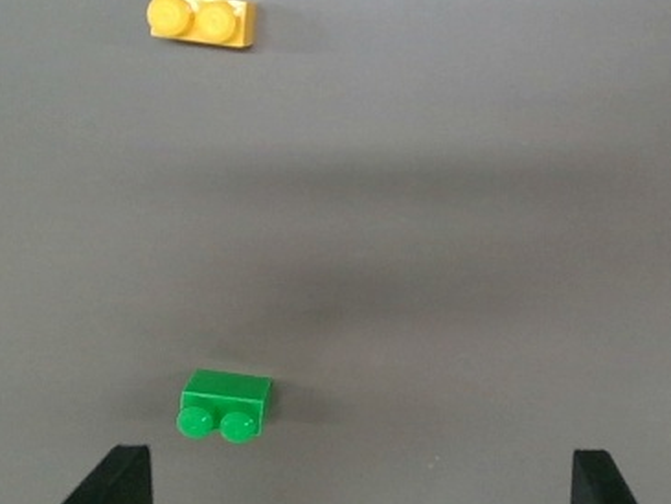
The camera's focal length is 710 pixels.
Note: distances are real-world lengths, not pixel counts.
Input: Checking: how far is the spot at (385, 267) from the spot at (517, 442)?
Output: 19.1 cm
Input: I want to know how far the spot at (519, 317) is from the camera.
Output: 56.5 cm
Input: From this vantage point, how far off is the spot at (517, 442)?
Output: 60.0 cm
